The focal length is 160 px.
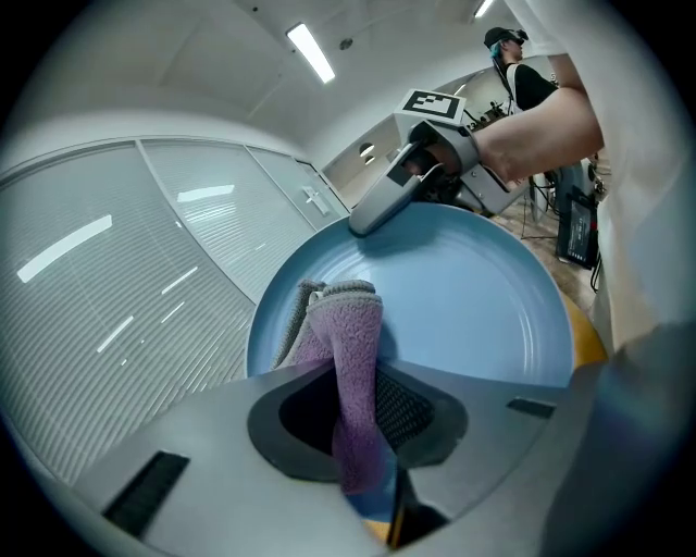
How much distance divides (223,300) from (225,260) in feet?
0.710

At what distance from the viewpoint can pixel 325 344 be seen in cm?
9.8

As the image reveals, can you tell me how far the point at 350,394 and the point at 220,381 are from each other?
70.4 centimetres

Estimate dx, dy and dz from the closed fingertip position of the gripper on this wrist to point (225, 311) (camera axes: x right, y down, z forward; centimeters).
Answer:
(-56.6, 10.7, 51.0)

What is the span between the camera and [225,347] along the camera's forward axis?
1.789 feet

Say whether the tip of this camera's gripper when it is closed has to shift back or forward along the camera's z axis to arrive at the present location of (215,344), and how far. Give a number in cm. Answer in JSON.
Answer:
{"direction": "forward", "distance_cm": 40.8}

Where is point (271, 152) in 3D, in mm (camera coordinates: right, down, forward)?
(-1035, -1593, 1715)

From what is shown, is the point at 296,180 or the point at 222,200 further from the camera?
the point at 296,180

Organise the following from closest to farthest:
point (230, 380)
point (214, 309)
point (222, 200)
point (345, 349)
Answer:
point (345, 349) → point (230, 380) → point (214, 309) → point (222, 200)

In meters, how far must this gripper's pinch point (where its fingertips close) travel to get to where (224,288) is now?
0.817

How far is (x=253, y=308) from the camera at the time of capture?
743 millimetres

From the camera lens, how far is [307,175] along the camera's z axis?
2.379 m

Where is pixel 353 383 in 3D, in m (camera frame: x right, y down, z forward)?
(0.001, 0.060, 0.082)

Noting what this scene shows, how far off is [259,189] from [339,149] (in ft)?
8.369

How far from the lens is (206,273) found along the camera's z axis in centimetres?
61.0

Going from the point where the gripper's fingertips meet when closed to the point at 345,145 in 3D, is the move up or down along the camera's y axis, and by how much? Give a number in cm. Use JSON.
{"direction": "up", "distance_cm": 270.2}

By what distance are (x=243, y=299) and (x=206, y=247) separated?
0.318 m

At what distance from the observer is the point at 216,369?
0.472 meters

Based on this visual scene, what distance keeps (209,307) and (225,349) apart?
0.192 meters

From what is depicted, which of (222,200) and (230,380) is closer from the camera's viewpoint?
(230,380)

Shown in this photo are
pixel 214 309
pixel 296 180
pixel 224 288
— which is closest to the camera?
pixel 214 309

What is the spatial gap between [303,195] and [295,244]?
96.3cm

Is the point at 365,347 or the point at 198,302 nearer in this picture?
the point at 365,347

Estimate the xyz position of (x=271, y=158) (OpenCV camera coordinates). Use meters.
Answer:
(-0.976, -1.436, 1.643)

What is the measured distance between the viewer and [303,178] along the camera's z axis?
7.127 ft

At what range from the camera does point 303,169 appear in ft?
8.047

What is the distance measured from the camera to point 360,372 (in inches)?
3.31
